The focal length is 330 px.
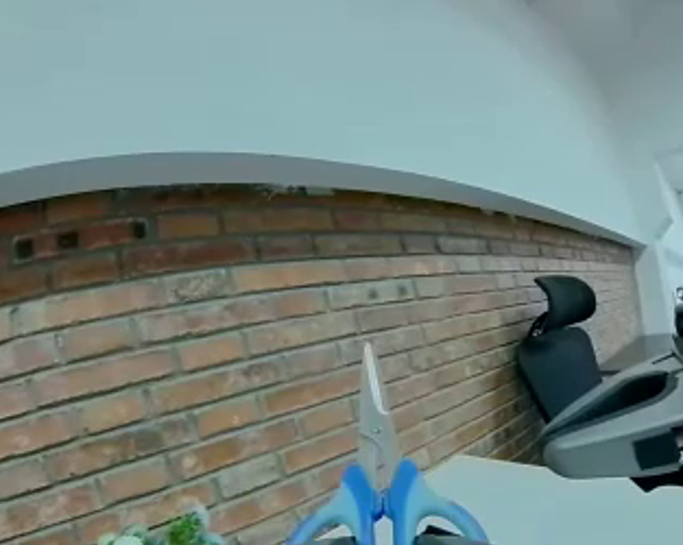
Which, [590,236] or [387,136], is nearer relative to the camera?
[387,136]

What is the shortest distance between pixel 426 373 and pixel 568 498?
1.446 feet

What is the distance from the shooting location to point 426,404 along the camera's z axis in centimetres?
75.1

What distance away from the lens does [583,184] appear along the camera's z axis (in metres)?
1.41

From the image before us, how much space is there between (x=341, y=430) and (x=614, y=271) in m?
2.20

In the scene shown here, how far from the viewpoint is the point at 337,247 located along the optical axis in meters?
0.76

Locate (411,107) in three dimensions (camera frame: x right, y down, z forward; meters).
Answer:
(0.160, -0.413, 0.815)

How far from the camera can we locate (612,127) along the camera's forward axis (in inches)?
89.61

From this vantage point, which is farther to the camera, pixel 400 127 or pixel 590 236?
pixel 590 236

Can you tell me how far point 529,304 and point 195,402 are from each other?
1.13 m

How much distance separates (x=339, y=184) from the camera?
735 millimetres

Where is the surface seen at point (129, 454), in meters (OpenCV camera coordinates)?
(-0.358, 0.269, 0.440)

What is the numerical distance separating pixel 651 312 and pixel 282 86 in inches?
118.15

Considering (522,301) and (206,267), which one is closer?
(206,267)

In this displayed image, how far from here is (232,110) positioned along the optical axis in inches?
22.38

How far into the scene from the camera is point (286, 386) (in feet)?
1.99

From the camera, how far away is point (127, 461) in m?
0.43
